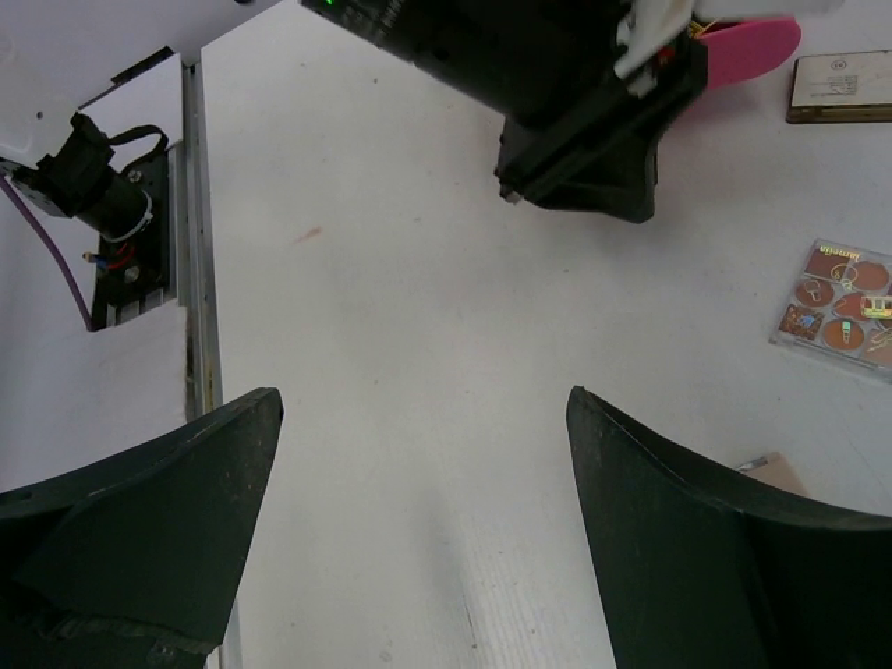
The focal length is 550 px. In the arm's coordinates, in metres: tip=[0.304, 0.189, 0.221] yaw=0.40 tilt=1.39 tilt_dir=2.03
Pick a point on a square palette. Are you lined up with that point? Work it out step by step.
Square palette: pixel (834, 317)
Going straight down, the gripper lands at: (545, 528)
Offset right in the image ≈ 0.177 m
Offset up in the image ≈ 0.104 m
Image right, in the arm's axes = (cos(yaw), sin(yaw)) = (cos(0.40), sin(0.40)) = (0.921, 0.389)
Image up, in the arm's axes = (-sin(yaw), cos(yaw)) = (-0.389, 0.921)
Move = offset right × image right + offset up × image up = 0.177 × (0.921, 0.389) + 0.104 × (-0.389, 0.921) = (0.123, 0.165) m
New position = tip + move = (0.304, 0.189) + (0.123, 0.165) = (0.427, 0.354) m
Distance to move = √(0.123² + 0.165²) = 0.206 m
Lined up (within 0.02 m)? 0.206 ≥ 0.02, so no
